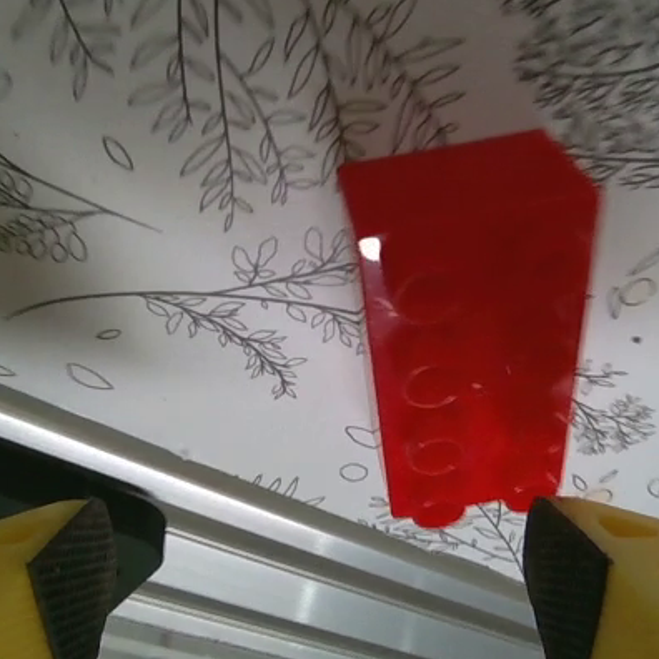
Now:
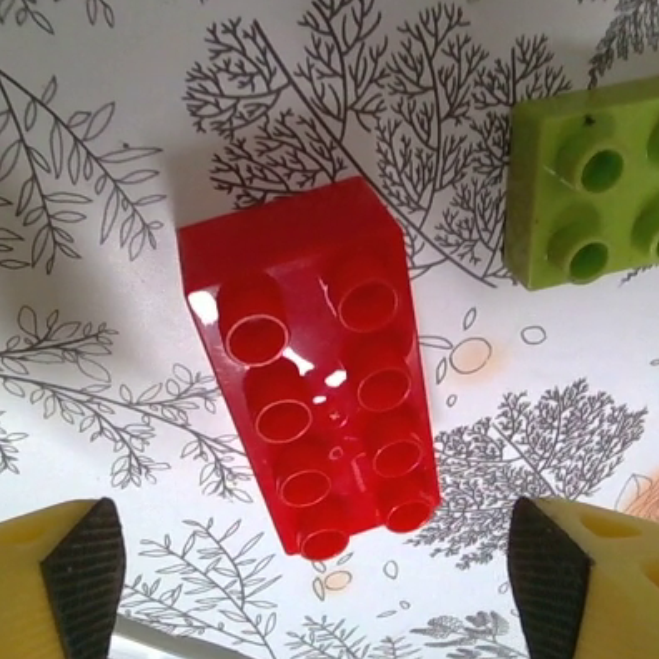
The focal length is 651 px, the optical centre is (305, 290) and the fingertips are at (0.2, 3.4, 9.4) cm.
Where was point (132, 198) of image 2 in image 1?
[428, 100]
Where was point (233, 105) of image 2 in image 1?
out of view
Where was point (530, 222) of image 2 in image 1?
out of view
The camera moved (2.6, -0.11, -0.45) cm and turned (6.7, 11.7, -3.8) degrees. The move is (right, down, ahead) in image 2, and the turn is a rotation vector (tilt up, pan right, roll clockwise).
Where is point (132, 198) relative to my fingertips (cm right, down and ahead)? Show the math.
Same point in image 1: (428, 100)
Lens distortion: small
Corrected for the turn = (428, 100) rotated by (-6.7, -11.7, 3.8) degrees = (301, 187)
Disparity in x = 301 - 132 = 169 px
Pixels from centre = 301 - 305 = -4 px
Depth = (focal length * move right - pixels from centre * move ahead) / disparity = (651 * 2.6 - (-4) * (-0.45)) / 169 = (1692.6 - 1.8) / 169 = 1690.8 / 169 = 10.0 cm
Right of the camera = (x - centre x) * depth / focal length = (132 - 305) * 10.0 / 651 = -2.7 cm
Down from the camera = (y - centre y) * depth / focal length = (198 - 290) * 10.0 / 651 = -1.4 cm
Offset = (right, down, depth) - fingertips = (-2.7, -1.4, 10.0) - (0.2, 3.4, 9.4) = (-2.9, -4.8, 0.6) cm
Would the fingertips close on that exact spot? no
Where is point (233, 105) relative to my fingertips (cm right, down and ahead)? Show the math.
Same point in image 1: out of view, so can't triangulate
Depth: about 9.5 cm
Right of the camera = (x - centre x) * depth / focal length = (233 - 305) * 9.5 / 651 = -1.1 cm
Down from the camera = (y - centre y) * depth / focal length = (105 - 290) * 9.5 / 651 = -2.7 cm
Offset = (right, down, depth) - fingertips = (-1.1, -2.7, 9.5) - (0.2, 3.4, 9.4) = (-1.3, -6.1, 0.1) cm
Would the fingertips close on that exact spot? no
